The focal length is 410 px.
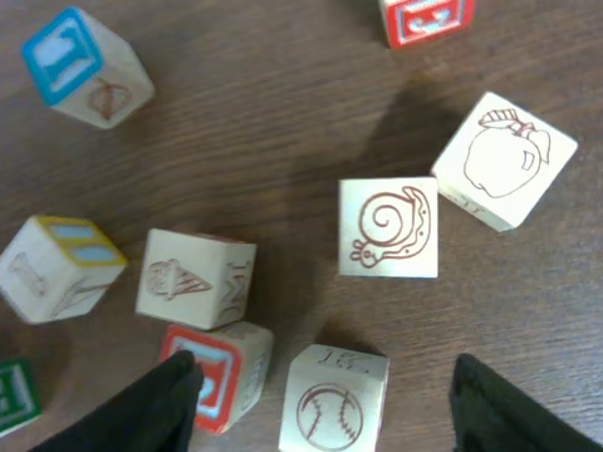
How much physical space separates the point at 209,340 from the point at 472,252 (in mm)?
99

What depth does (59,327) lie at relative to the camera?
0.641 ft

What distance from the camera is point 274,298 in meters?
0.167

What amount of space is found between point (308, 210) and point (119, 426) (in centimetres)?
11.3

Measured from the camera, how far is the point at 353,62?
16.5 cm

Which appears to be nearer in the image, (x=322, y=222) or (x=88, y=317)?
(x=322, y=222)

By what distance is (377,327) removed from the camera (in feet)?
0.507

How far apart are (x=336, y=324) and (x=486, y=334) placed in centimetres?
5.5

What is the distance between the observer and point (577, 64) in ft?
0.464

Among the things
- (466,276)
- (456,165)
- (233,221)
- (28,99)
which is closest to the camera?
(456,165)

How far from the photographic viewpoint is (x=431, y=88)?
0.510 ft

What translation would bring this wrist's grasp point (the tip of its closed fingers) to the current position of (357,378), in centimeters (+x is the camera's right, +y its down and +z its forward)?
(1.3, 1.3, 3.2)

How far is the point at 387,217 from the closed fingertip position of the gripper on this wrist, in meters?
0.053

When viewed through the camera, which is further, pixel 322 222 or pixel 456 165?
pixel 322 222

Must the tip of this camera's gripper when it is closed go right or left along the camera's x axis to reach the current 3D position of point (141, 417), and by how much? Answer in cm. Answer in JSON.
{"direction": "left", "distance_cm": 3.1}

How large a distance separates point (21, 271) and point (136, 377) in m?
0.064

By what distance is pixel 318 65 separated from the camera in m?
0.169

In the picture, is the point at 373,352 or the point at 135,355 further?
the point at 135,355

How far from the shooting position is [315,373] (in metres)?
0.130

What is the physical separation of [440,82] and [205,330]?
12.7 cm

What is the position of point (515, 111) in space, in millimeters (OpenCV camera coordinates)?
(64, -34, 118)

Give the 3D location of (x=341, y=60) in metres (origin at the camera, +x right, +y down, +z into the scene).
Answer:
(0.016, -0.068, 0.166)

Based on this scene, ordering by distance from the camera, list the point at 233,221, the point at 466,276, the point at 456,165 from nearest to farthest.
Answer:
the point at 456,165
the point at 466,276
the point at 233,221

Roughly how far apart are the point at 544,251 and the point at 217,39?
0.526ft

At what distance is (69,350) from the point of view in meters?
0.193

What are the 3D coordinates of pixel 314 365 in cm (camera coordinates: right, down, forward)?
(0.4, 4.5, 13.1)

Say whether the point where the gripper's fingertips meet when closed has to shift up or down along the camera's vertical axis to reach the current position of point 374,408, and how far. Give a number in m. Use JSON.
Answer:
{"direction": "down", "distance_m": 0.022}
